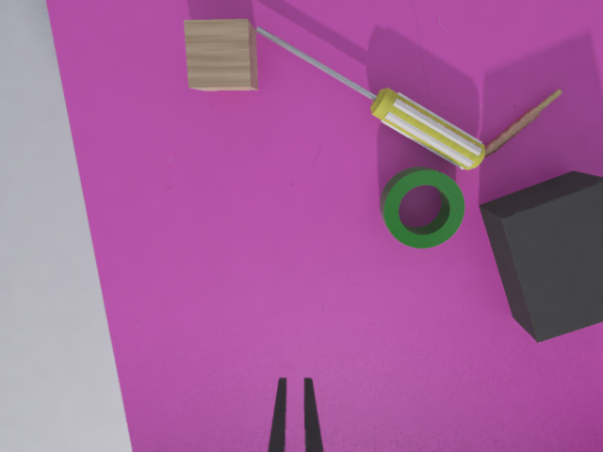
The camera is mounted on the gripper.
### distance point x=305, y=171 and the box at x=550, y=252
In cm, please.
16 cm

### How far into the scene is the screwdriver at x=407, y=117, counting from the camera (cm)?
26 cm

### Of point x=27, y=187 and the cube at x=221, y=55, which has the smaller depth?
The cube at x=221, y=55

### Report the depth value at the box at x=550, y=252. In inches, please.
10 in

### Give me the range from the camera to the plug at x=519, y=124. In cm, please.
27 cm

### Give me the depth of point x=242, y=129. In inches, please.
11 in

